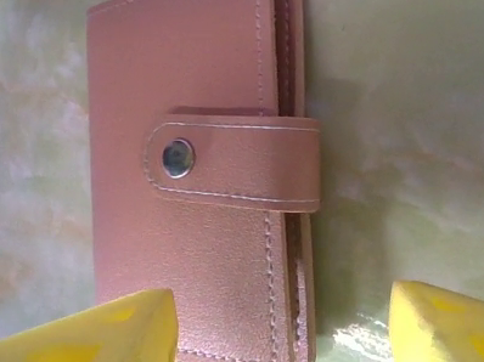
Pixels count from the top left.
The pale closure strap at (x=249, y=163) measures 0.022 metres across.
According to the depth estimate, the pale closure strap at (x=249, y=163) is 0.111 metres from the camera.
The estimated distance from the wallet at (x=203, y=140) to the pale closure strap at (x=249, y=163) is 0.014 metres.
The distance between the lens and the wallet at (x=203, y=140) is 0.118 metres.
